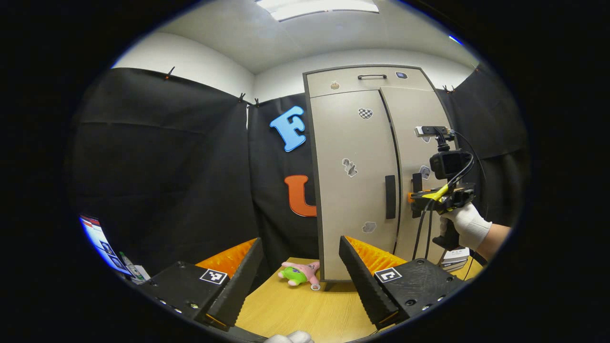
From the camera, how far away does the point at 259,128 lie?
1.031 m

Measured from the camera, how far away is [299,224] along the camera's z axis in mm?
980

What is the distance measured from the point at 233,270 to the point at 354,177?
16.23 inches

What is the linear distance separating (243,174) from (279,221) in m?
0.436

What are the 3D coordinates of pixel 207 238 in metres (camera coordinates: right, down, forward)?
(-0.515, 0.390, 0.625)

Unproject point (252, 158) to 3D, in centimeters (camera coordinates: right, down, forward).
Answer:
(-35.7, -12.7, 101.1)

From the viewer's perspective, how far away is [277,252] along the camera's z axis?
100.9 cm

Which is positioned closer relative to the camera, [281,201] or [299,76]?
[281,201]

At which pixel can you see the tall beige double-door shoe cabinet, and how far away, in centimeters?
(367,176), 42.1 centimeters

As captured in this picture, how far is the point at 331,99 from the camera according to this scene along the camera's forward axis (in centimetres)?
45.6

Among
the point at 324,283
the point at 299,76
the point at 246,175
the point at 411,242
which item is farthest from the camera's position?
the point at 299,76

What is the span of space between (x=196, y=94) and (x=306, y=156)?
2.794 feet

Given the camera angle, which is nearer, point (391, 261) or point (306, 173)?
point (391, 261)

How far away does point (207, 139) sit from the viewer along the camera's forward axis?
28.19 inches

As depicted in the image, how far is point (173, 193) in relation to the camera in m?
0.518

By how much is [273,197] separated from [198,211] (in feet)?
1.657

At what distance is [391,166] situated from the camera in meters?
0.398

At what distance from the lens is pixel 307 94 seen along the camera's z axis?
18.94 inches
